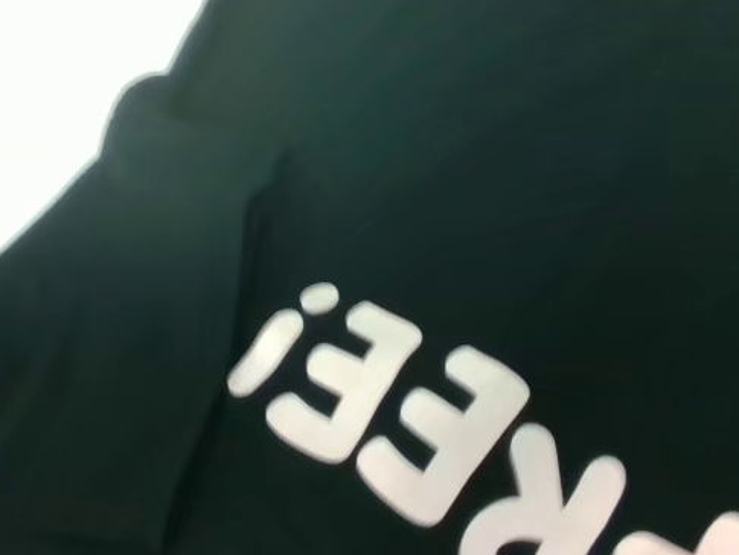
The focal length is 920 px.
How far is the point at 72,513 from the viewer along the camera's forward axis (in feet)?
1.049

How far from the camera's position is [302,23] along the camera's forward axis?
0.430 m

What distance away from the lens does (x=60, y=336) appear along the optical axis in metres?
0.368

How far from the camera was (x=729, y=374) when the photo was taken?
270 mm

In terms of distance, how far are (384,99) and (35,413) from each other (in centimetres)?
18.6

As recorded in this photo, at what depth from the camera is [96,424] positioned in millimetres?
338

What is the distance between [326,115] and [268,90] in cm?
3.7

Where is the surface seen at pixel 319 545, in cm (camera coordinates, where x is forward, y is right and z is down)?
(28.3, -1.5, 8.2)

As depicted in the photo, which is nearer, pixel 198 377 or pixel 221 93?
pixel 198 377

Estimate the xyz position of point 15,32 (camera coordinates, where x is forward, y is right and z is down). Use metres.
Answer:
(0.516, -0.198, -0.137)

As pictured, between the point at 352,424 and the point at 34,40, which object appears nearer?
the point at 352,424

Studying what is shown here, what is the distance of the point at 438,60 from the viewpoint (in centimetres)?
38.5

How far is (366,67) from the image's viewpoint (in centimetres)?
39.7

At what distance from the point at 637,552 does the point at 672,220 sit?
0.360ft

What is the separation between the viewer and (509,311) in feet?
1.002

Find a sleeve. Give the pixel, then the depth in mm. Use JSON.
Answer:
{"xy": [143, 351], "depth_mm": 349}

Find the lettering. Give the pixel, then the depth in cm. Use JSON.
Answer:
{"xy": [462, 441], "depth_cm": 28.6}

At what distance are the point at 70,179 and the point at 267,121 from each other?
99mm
